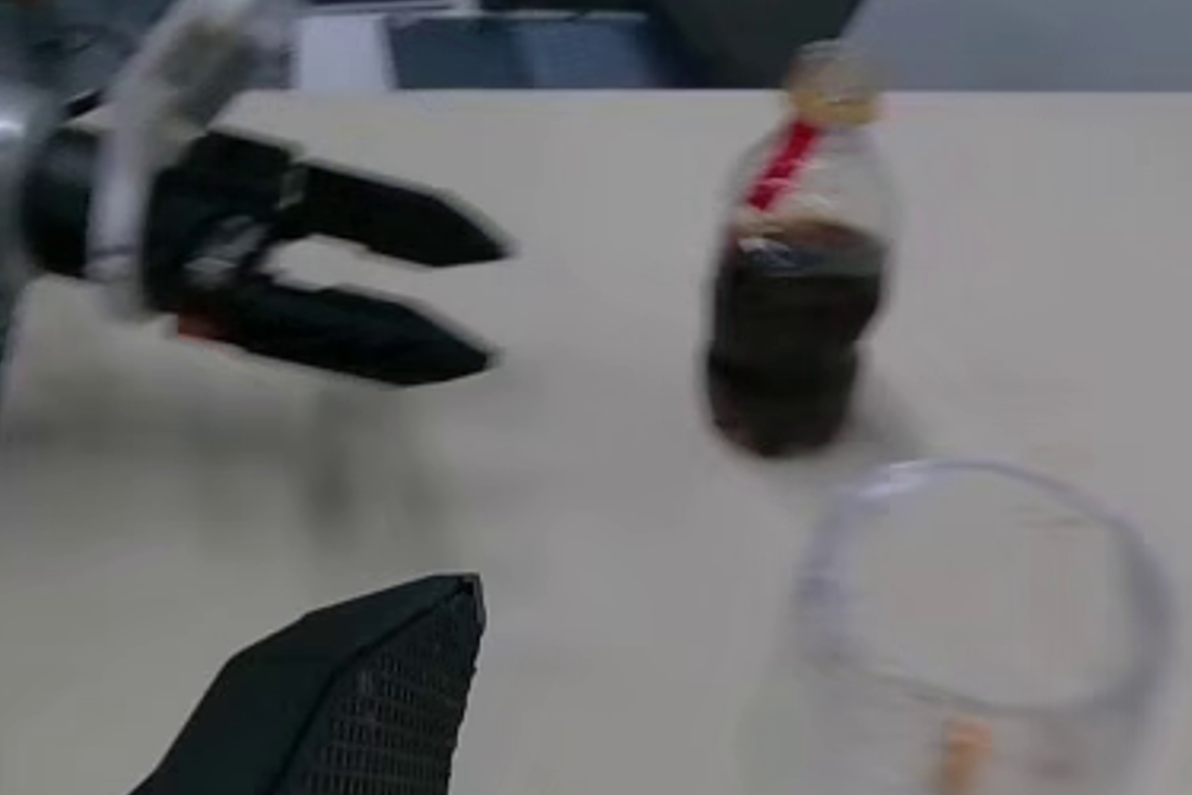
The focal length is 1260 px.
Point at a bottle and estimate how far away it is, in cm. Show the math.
Position in the image: (799, 287)
Edge pixels: (761, 452), (849, 58)
Apparent size = sqrt((849 - 761)^2 + (452 - 58)^2) = 404 px
Actual size ≈ 14.7 cm
Distance from the camera = focal length * actual size / apparent size = 1260 * 14.7 / 404 = 45.8 cm
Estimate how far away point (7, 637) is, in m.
0.380
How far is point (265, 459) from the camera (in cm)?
44.8
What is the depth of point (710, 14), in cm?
101.6
